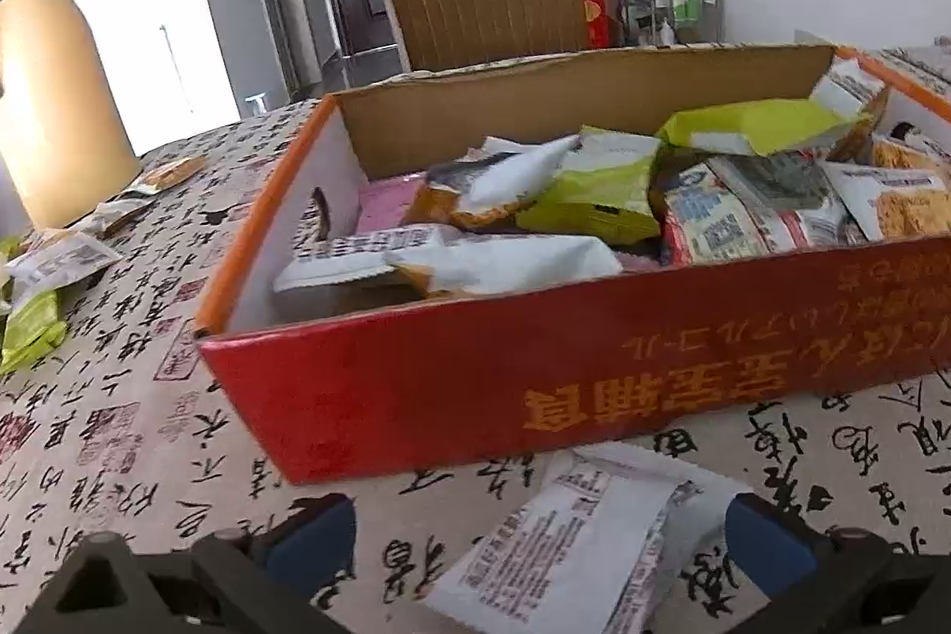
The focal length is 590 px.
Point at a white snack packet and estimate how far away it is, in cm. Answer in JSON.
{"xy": [484, 266], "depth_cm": 16.2}
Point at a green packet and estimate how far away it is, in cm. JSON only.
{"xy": [598, 191], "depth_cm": 24.4}
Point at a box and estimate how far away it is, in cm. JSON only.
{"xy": [427, 383], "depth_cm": 16.0}
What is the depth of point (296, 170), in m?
0.23
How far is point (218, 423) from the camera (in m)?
0.22
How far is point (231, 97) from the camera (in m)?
2.24
